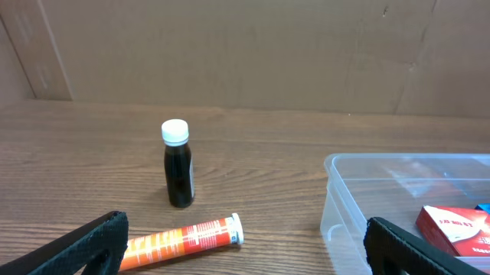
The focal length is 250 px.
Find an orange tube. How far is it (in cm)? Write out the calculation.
Position in the image: (161, 247)
Edges: (176, 229), (182, 254)
Size in pixels = √((182 − 176)² + (254 − 229)²) = 26 px
True size ≈ 2.6 cm
Depth = focal length × true size ÷ size in pixels = 250 × 2.6 ÷ 26 = 25.0 cm
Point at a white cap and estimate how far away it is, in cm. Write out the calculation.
Position in the image: (174, 126)
Edges: (162, 132), (188, 132)
Size in pixels = 188 − 162 = 26 px
True size ≈ 2.9 cm
Depth = focal length × true size ÷ size in pixels = 250 × 2.9 ÷ 26 = 27.9 cm
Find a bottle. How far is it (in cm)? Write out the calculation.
Position in the image: (178, 160)
Edges: (165, 164), (191, 162)
Size in pixels = √((191 − 165)² + (164 − 162)²) = 26 px
True size ≈ 3.1 cm
Depth = focal length × true size ÷ size in pixels = 250 × 3.1 ÷ 26 = 29.8 cm
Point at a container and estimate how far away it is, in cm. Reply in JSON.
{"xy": [381, 186], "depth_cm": 28.3}
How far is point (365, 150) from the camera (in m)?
0.474
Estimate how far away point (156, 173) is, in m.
0.388
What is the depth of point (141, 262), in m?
0.243
